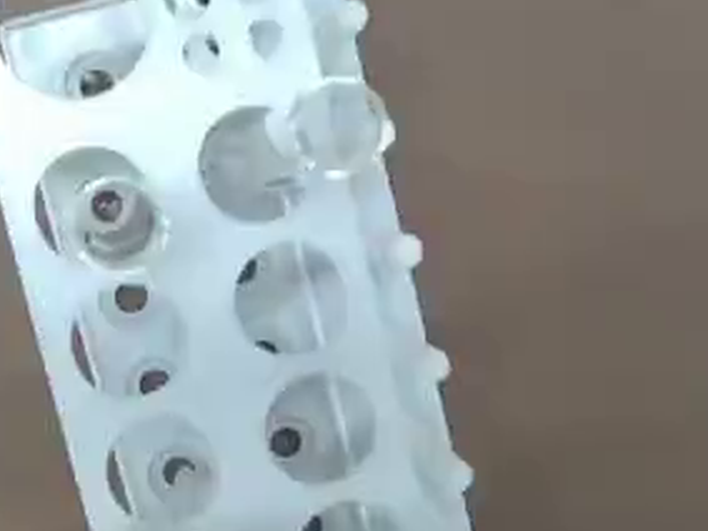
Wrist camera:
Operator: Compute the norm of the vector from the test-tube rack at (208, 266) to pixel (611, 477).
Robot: 7.2 inches.
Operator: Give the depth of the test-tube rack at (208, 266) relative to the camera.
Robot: 7.6 inches.
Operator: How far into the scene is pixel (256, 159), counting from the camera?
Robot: 7.7 inches.
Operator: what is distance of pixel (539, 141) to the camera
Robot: 12.2 inches.
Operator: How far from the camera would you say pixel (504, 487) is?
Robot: 12.4 inches.
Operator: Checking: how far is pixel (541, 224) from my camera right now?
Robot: 12.2 inches.
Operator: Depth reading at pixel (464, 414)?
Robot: 12.2 inches.
